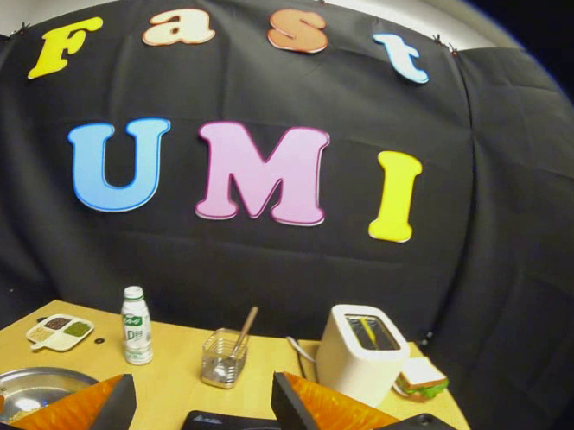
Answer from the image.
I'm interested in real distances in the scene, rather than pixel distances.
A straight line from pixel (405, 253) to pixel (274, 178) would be 0.52 metres long.
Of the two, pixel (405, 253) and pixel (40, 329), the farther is pixel (405, 253).
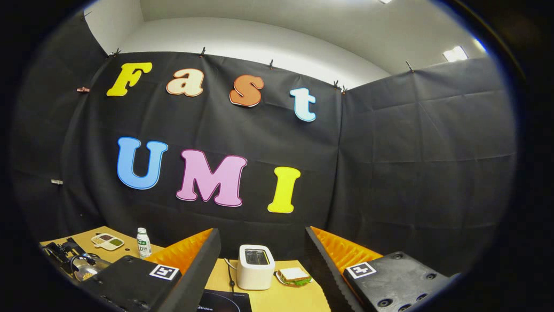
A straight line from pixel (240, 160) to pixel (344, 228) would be 0.81 metres long.
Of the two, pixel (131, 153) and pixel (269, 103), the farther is pixel (269, 103).
